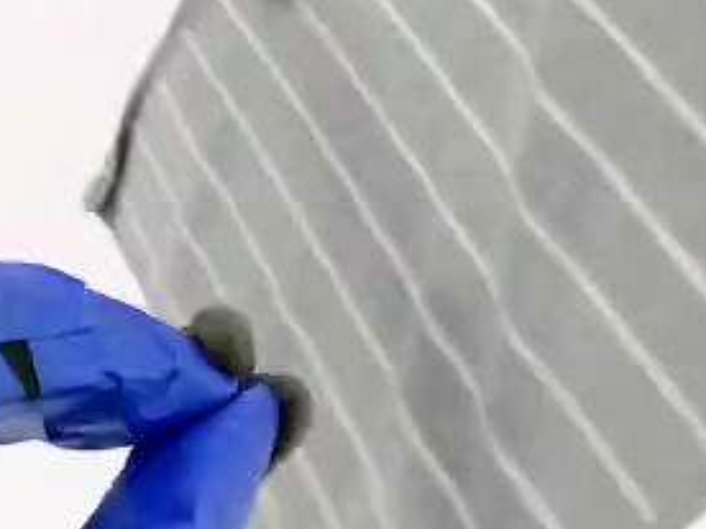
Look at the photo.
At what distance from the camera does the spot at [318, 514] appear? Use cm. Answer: Roughly 35.7 cm.
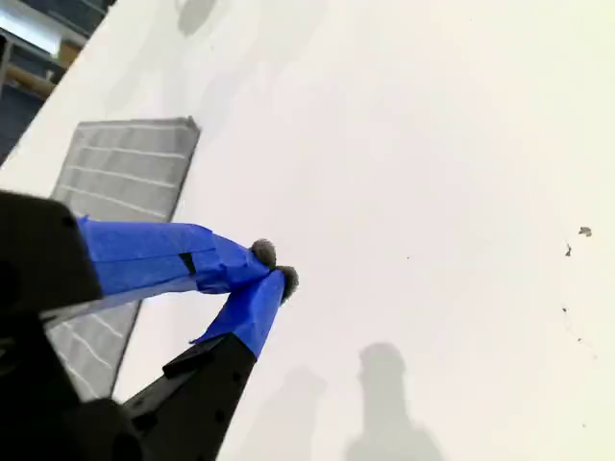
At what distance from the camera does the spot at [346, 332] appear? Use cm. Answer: Roughly 19.7 cm.
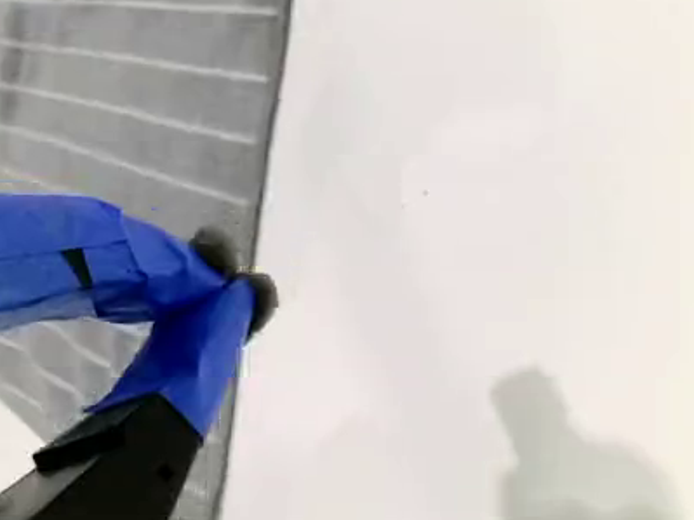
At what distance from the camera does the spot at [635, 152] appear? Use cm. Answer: Roughly 18.6 cm.
